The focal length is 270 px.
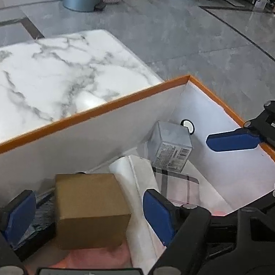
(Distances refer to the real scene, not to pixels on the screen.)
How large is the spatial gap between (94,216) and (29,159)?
81mm

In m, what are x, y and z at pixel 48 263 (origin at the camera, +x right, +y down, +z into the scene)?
(-0.080, 0.121, 0.225)

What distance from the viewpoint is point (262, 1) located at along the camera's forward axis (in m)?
2.994

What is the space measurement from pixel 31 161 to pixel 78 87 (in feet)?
0.747

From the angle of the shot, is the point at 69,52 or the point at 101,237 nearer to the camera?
the point at 101,237

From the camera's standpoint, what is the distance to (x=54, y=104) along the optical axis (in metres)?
0.395

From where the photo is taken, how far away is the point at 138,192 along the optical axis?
25.1 cm

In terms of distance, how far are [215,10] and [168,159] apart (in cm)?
235.0

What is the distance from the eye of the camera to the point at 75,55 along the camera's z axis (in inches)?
19.44

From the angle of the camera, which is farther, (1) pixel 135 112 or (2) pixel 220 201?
(2) pixel 220 201

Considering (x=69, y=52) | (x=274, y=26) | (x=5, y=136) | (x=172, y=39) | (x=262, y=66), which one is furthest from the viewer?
(x=274, y=26)

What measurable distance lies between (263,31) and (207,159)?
8.227 feet

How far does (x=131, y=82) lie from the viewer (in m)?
0.481

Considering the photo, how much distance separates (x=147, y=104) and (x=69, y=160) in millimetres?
107

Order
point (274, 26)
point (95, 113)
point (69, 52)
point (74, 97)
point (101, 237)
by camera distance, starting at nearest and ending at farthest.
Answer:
point (101, 237), point (95, 113), point (74, 97), point (69, 52), point (274, 26)

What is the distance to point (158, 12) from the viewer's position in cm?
181.1

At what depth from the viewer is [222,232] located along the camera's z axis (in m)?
0.094

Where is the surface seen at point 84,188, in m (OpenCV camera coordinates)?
(-0.045, 0.044, 0.226)

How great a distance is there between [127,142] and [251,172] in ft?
0.539

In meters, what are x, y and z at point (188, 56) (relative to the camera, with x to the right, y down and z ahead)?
(0.303, -0.452, 1.462)

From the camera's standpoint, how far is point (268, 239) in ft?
0.269

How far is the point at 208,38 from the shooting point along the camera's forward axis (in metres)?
1.729

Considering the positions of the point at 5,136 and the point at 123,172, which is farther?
the point at 5,136
